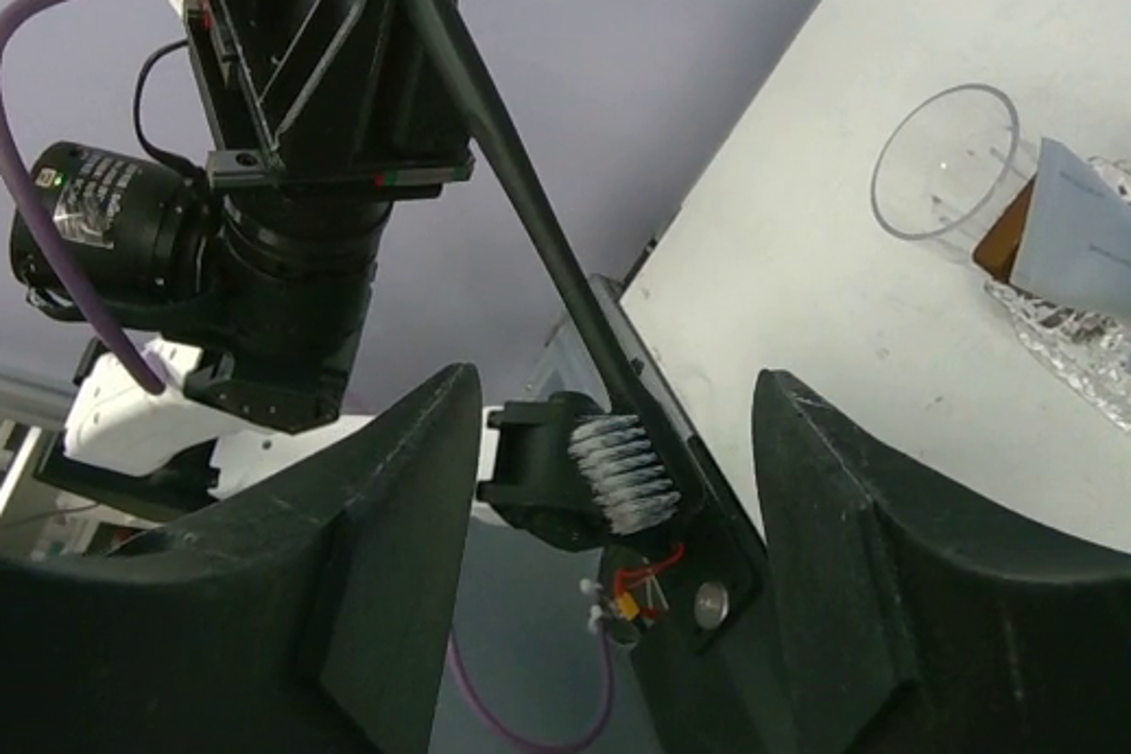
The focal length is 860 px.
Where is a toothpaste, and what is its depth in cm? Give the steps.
Location: (1088, 248)
Edges: (1075, 306), (1104, 183)
Span in the image = sqrt((1104 - 1075)^2 + (306 - 183)^2) = 126 px
Real span: about 4.1 cm
Depth = focal length * real span / span in the image = 860 * 4.1 / 126 = 28.0 cm
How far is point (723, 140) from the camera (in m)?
0.798
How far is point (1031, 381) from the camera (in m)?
0.435
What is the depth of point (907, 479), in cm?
9.2
